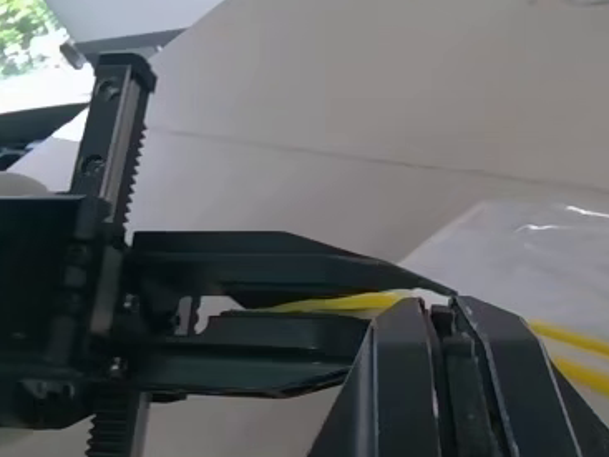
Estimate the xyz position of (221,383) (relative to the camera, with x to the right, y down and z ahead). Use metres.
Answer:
(-0.018, 0.034, 0.144)

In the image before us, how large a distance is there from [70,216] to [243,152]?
13.34 inches

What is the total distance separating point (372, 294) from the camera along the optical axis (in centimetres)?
14.5

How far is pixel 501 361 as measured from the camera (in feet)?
0.23

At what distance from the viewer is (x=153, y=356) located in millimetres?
147

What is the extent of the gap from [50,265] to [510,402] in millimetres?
105

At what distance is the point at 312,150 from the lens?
43.9cm

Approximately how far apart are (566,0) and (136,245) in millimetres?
405

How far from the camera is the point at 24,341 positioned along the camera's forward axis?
5.24 inches

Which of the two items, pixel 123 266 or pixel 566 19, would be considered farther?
pixel 566 19

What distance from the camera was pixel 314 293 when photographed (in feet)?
0.49

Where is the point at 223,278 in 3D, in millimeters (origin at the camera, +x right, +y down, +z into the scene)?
(-18, 12, 152)

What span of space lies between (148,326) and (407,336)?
9.4cm

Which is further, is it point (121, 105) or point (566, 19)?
point (566, 19)

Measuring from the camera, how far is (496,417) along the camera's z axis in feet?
0.21

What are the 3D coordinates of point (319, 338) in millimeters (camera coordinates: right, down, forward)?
(3, 23, 139)

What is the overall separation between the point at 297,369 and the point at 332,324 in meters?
0.01

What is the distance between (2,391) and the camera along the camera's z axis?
143 millimetres

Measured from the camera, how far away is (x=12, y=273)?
13.9 cm
